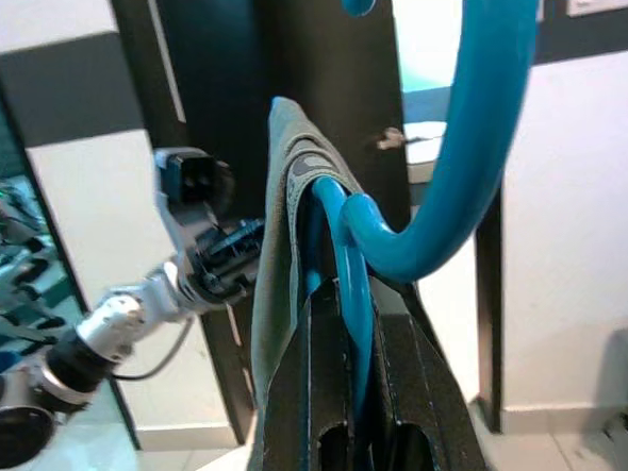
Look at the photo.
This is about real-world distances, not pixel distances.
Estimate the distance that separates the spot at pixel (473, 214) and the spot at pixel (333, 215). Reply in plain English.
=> My estimate is 2.8 centimeters.
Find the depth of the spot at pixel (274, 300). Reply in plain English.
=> I'd estimate 13.2 centimeters.
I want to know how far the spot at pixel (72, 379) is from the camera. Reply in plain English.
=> Looks like 37.5 centimeters.
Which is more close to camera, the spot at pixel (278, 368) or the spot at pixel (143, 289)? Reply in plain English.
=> The closer one is the spot at pixel (278, 368).
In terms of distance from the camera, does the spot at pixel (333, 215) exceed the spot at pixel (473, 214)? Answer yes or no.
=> Yes
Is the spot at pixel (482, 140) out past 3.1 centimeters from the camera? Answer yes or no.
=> Yes
